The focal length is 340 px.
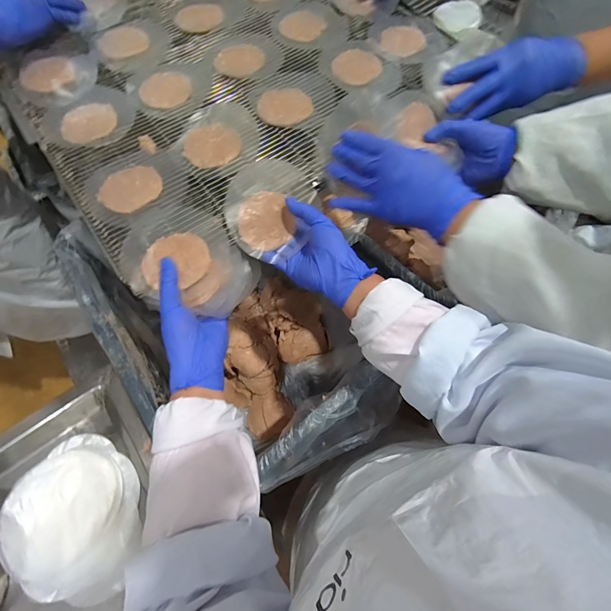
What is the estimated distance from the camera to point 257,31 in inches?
20.96

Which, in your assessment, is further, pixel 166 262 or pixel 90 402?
pixel 90 402

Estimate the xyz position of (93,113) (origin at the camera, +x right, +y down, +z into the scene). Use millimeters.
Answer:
(-292, -264, 465)

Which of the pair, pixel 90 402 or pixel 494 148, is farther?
pixel 90 402

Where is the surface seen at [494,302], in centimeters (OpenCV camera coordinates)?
(18.2, -0.3, 32.6)

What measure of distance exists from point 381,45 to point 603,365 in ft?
1.71

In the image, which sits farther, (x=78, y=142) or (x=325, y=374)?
(x=325, y=374)

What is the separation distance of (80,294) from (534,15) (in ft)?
3.10

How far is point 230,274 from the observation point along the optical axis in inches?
15.80

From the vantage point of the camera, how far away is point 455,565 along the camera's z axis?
0.14 meters

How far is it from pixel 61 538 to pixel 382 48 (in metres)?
0.81

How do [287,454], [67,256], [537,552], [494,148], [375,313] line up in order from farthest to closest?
1. [67,256]
2. [494,148]
3. [287,454]
4. [375,313]
5. [537,552]

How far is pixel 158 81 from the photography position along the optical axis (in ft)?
1.59

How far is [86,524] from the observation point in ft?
1.44

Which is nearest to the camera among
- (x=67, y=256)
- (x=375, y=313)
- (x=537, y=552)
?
(x=537, y=552)

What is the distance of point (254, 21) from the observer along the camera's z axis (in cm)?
54.0

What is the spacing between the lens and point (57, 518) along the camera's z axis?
17.37 inches

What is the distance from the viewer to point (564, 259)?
0.29m

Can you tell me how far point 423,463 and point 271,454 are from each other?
189mm

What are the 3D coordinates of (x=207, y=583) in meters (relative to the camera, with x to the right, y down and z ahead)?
(-0.071, 0.201, 0.244)

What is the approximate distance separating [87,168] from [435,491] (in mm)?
520

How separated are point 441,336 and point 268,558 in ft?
0.81

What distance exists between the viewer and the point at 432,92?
47.1cm
